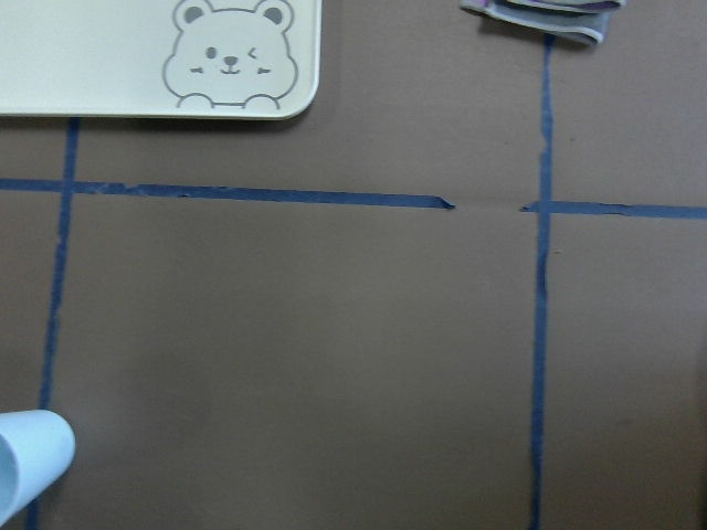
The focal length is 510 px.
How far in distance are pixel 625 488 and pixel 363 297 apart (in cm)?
25.6

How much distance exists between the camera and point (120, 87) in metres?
0.431

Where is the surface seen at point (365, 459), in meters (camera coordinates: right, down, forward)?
(0.008, 0.156, 0.405)

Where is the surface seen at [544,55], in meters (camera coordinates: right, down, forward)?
(0.160, -0.176, 0.431)

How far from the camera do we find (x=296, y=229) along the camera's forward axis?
421 millimetres

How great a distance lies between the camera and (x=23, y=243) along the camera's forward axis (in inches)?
16.60

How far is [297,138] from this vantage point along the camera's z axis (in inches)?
16.81

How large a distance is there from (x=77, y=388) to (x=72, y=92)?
247 mm

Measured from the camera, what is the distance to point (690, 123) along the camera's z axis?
425 mm

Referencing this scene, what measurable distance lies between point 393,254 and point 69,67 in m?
0.318

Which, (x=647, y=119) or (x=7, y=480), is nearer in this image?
(x=7, y=480)

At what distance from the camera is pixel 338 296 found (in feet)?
1.365

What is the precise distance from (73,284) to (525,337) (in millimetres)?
371

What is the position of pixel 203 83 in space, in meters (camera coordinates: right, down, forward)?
(-0.127, -0.152, 0.430)

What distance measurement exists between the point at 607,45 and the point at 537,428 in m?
0.325

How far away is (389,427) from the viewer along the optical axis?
407mm

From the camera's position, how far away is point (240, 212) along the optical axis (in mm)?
422

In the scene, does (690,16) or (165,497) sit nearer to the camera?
(165,497)

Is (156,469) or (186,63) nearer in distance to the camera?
(156,469)

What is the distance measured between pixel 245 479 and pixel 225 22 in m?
0.379

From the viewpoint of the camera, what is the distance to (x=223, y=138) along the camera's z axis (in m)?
0.427
